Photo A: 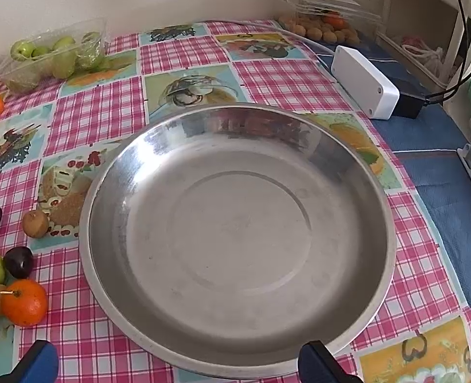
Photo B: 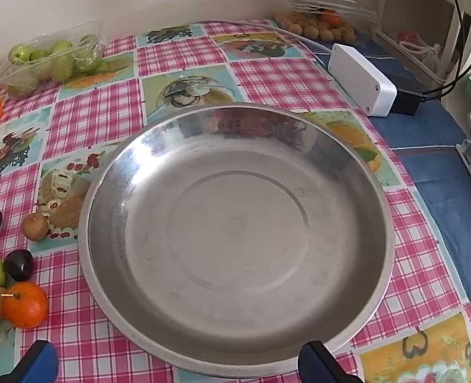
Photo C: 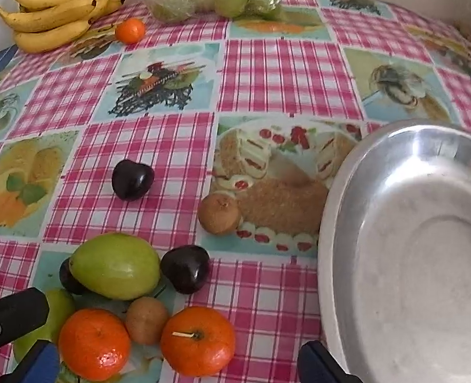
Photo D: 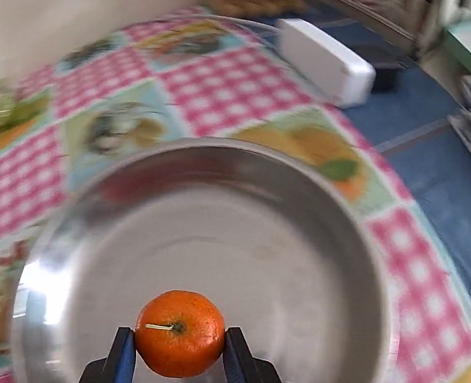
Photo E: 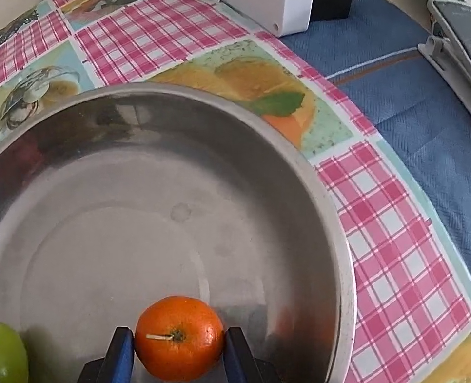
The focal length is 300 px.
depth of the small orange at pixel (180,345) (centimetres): 9.9
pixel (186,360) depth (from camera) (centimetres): 9.8
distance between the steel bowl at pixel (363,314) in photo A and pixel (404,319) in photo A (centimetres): 6.4
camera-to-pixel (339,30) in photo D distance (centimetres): 37.7
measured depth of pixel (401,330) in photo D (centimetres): 15.8
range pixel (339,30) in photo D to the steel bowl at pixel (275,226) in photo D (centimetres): 34.4
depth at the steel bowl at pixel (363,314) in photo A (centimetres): 16.1
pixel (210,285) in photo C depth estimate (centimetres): 16.8
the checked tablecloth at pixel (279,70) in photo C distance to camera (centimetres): 27.2
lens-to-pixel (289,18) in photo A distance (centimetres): 50.6
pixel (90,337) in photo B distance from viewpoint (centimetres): 17.4
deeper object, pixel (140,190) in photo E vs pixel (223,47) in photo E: pixel (223,47) in photo E
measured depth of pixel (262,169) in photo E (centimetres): 14.0
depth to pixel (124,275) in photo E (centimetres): 14.2
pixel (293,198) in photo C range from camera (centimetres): 19.6
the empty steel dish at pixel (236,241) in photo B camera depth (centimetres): 22.8
